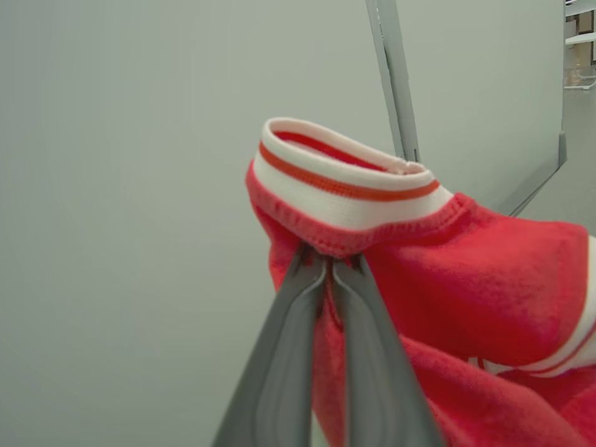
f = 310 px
Prompt: I need to know: is the spot at pixel 244,296 nearer the camera than the spot at pixel 590,25 is? (yes/no)
Response: Yes

Prompt: I need to know: is the spot at pixel 89,136 nearer the camera than the spot at pixel 200,230 is? (yes/no)
Response: Yes

Prompt: I need to know: is the spot at pixel 487,55 nearer the camera than the spot at pixel 64,272 is? (yes/no)
Response: No

Prompt: From where this photo was taken, how far away is the spot at pixel 126,238?
Response: 0.436 meters

Prompt: From the spot at pixel 487,55, how far is the spot at pixel 89,136?
Response: 0.975 meters

